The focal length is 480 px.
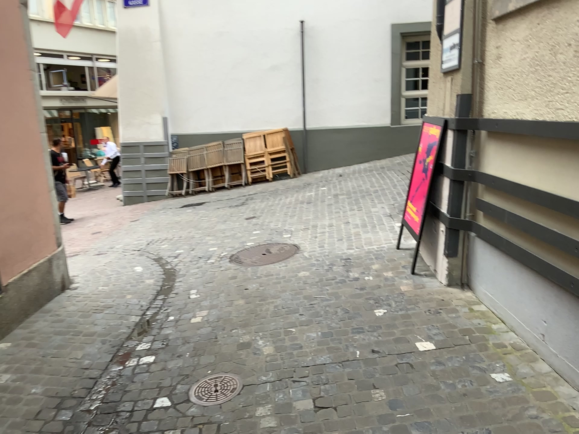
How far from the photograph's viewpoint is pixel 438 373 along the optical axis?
2.52 meters

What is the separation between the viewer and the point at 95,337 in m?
3.37

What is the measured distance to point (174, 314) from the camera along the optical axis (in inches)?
144

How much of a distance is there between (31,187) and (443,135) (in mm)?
3253

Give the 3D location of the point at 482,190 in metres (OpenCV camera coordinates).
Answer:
(1.25, -0.17, 3.04)

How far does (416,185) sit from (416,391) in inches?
74.6

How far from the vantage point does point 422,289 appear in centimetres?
347

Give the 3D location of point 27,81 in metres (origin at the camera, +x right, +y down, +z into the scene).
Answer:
(-2.10, -1.11, 3.93)

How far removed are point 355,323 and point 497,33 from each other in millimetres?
1959

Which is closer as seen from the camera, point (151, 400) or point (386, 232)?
point (151, 400)

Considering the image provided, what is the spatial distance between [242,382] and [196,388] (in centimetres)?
25

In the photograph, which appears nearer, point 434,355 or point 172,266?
point 434,355

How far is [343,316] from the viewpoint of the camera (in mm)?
3264

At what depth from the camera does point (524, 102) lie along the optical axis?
2.55m

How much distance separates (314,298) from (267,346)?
0.70m

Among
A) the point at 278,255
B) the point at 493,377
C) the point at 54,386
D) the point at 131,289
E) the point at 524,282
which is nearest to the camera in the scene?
the point at 493,377

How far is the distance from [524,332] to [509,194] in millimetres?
772

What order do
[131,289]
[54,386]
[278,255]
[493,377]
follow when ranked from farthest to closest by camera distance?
[278,255] → [131,289] → [54,386] → [493,377]

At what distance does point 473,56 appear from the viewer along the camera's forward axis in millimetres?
3146

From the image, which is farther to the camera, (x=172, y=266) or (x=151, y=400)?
(x=172, y=266)

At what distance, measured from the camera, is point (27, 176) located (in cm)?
389

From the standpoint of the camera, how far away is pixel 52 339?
3305 millimetres

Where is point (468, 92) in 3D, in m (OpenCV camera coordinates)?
(1.24, -0.84, 3.25)
